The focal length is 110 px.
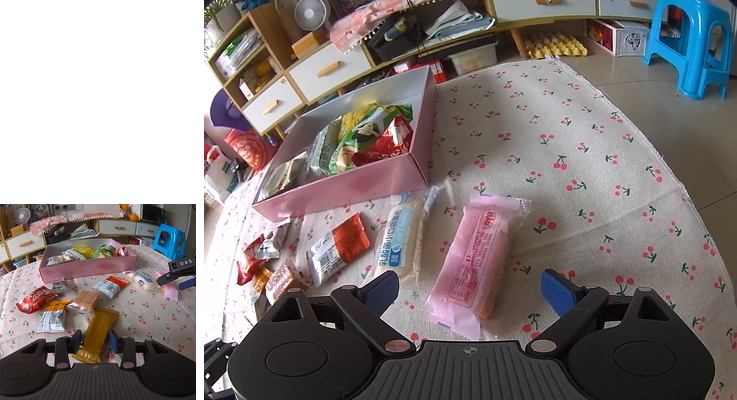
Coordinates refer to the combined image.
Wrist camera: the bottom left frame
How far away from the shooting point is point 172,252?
0.947m

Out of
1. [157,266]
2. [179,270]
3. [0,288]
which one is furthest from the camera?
[157,266]

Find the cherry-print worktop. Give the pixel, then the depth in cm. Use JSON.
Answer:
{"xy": [148, 324], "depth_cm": 17.5}

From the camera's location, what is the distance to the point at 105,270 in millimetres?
270

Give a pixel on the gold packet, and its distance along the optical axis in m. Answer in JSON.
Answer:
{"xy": [99, 332], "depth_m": 0.152}

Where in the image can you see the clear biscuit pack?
(85, 300)

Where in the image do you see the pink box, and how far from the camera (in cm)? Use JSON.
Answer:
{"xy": [90, 270], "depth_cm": 25.7}

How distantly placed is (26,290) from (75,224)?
100.4 centimetres

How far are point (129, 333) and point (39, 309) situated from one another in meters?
0.168

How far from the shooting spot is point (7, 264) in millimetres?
814

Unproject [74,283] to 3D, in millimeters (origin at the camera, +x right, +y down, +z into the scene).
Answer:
(-53, -43, 249)

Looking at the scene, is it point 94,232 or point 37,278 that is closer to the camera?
point 37,278

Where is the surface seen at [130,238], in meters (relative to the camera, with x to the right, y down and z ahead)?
(0.452, -0.873, 1.308)

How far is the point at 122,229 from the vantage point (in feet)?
3.311

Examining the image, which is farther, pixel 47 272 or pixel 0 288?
pixel 0 288

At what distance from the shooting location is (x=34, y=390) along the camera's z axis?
33 mm

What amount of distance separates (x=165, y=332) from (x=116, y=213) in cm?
136.3

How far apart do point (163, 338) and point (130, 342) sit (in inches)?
4.19

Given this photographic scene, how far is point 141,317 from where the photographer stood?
0.186 metres

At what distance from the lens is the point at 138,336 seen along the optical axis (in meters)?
0.160

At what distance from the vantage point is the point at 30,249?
32.07 inches
